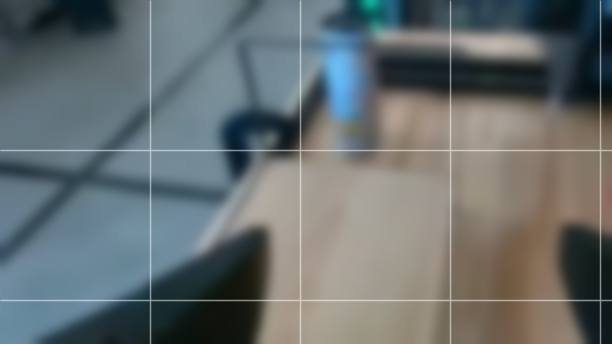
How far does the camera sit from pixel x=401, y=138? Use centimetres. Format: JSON {"answer_cm": 61}
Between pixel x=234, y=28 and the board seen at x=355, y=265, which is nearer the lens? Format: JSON {"answer": "board seen at x=355, y=265"}
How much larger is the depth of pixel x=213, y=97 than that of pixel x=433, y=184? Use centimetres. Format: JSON {"answer_cm": 205}
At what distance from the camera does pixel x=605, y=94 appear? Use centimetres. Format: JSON {"answer_cm": 59}
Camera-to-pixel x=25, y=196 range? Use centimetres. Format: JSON {"answer_cm": 210}
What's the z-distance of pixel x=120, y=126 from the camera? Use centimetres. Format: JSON {"answer_cm": 243}
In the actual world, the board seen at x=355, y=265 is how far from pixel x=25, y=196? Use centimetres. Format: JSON {"answer_cm": 204}
